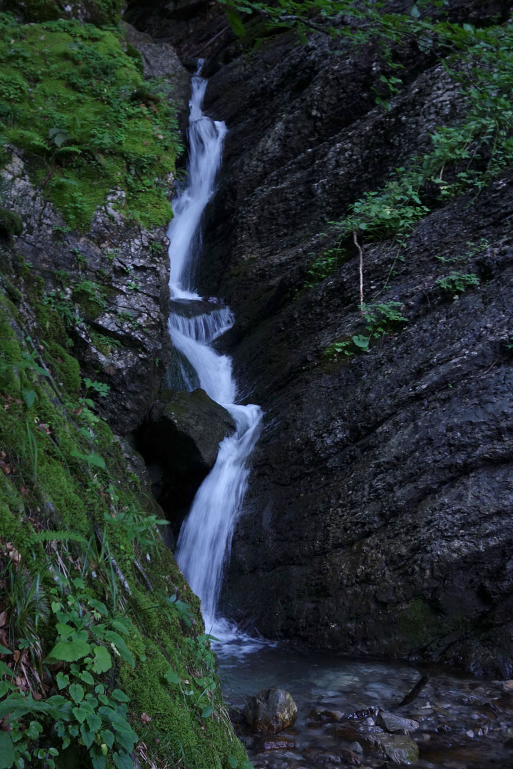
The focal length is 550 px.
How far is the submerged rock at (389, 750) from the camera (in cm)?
337.1
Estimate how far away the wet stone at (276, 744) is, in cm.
342.6
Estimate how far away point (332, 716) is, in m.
3.831
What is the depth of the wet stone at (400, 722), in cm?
369.1
